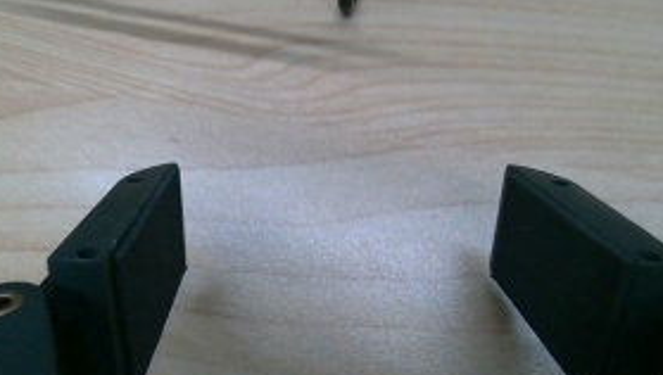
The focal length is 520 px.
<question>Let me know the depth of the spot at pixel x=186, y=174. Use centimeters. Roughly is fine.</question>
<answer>12</answer>
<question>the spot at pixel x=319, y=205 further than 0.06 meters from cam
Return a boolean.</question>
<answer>true</answer>
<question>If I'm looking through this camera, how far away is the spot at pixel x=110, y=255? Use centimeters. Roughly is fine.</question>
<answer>6</answer>
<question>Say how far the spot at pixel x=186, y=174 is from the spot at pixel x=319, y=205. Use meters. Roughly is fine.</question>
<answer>0.03</answer>
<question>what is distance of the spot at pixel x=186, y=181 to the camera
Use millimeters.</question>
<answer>122</answer>
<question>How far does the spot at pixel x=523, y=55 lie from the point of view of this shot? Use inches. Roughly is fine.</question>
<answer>6</answer>
